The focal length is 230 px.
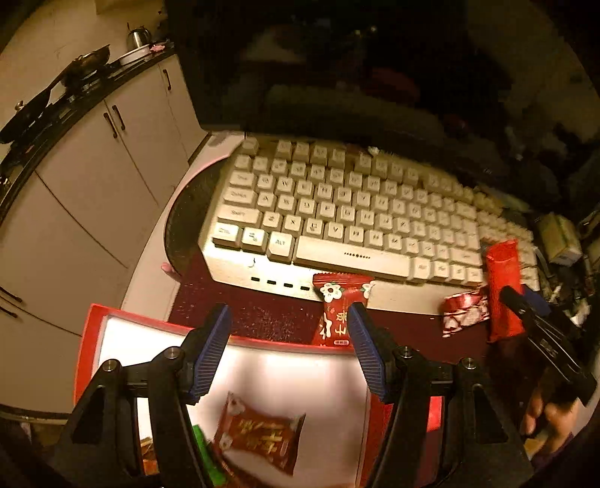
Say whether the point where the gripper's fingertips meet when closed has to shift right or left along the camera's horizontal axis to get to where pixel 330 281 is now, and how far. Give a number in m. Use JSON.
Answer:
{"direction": "right", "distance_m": 0.033}

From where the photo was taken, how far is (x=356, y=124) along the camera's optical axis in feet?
0.66

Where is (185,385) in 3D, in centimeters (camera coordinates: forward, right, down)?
(6.1, -3.4, 4.6)

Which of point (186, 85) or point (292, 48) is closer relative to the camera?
point (292, 48)

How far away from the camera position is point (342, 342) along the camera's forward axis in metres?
0.16

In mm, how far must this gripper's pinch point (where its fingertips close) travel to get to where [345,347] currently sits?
67

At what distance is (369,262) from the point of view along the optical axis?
18.7cm

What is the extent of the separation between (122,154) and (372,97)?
972mm

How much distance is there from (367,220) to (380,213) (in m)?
0.02

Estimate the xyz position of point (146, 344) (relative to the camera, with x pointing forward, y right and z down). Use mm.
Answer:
(161, -126, 85)

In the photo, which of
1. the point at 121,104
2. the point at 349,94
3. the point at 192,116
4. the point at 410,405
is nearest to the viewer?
the point at 410,405

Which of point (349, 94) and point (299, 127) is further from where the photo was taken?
point (299, 127)

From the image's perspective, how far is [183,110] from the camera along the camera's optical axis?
1.04m

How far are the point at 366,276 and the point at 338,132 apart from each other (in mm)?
145

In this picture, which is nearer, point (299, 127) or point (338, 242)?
point (338, 242)

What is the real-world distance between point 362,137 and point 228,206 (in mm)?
153

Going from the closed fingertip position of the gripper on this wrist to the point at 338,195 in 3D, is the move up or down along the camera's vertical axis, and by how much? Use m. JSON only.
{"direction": "up", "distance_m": 0.082}

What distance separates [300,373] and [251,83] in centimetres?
25.2

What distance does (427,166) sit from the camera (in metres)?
0.22

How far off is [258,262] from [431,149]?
0.719 feet

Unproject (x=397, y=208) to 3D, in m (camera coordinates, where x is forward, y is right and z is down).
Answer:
(0.203, 0.104, -0.037)

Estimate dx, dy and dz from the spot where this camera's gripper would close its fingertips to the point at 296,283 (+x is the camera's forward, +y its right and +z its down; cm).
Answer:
(6.6, 0.6, -0.3)

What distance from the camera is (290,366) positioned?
16.1 centimetres

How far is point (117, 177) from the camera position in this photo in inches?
28.56

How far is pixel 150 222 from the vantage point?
1014mm

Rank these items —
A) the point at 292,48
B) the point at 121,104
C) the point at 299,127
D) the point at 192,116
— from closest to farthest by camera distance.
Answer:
the point at 292,48 → the point at 299,127 → the point at 121,104 → the point at 192,116

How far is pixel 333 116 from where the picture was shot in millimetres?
198
